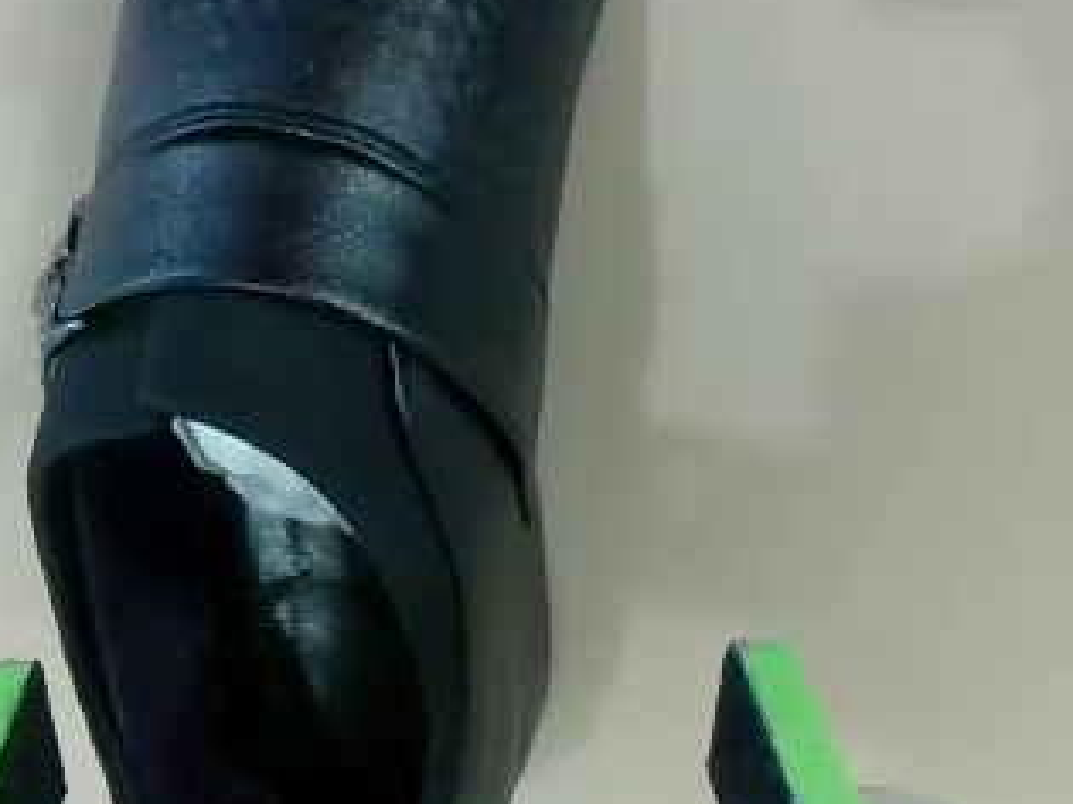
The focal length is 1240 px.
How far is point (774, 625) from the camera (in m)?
0.227
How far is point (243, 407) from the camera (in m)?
0.152
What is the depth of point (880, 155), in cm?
20.1
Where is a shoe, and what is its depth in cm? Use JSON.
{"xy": [342, 100], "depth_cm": 16.2}
